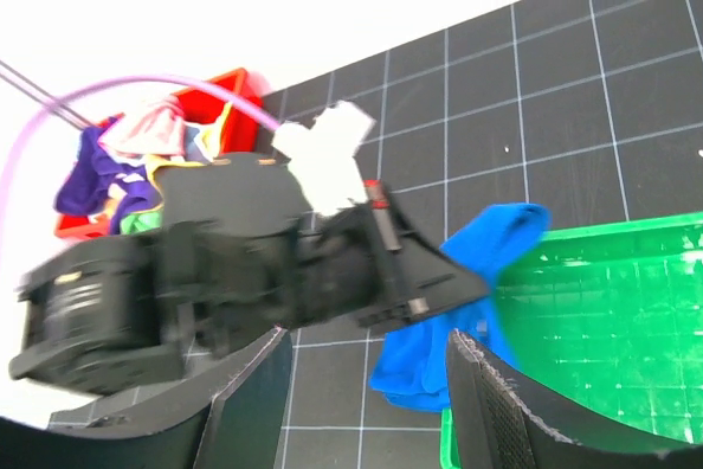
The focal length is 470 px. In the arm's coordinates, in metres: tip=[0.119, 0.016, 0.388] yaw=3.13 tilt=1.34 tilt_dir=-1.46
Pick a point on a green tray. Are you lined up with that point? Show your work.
Green tray: pixel (624, 314)
Spot straight below the gripper: (547, 445)
Error right in the image ≈ 0.094 m
Error up in the image ≈ 0.123 m
Image right, in the arm's axes = (cos(yaw), sin(yaw)) = (cos(3.13), sin(3.13)) = (-1.000, 0.012)
Image up, in the arm's axes = (-sin(yaw), cos(yaw)) = (-0.012, -1.000)
Move = error right · image right + error up · image up = 0.094 · (-1.000, 0.012) + 0.123 · (-0.012, -1.000) = (-0.095, -0.122) m
New position = tip + move = (0.119, 0.016) + (-0.095, -0.122) = (0.024, -0.106) m
Distance to move = √((-0.095)² + (-0.122)²) = 0.155 m
Lined up (within 0.02 m)? 0.155 ≥ 0.02, so no
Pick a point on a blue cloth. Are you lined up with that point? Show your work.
Blue cloth: pixel (482, 236)
Spot straight below the gripper: (547, 445)
Error right in the image ≈ -0.001 m
Error up in the image ≈ 0.138 m
Image right, in the arm's axes = (cos(yaw), sin(yaw)) = (cos(3.13), sin(3.13)) = (-1.000, 0.012)
Image up, in the arm's axes = (-sin(yaw), cos(yaw)) = (-0.012, -1.000)
Move = error right · image right + error up · image up = -0.001 · (-1.000, 0.012) + 0.138 · (-0.012, -1.000) = (-0.001, -0.138) m
New position = tip + move = (0.119, 0.016) + (-0.001, -0.138) = (0.118, -0.122) m
Distance to move = √((-0.001)² + (-0.138)²) = 0.138 m
Lined up (within 0.02 m)? 0.138 ≥ 0.02, so no
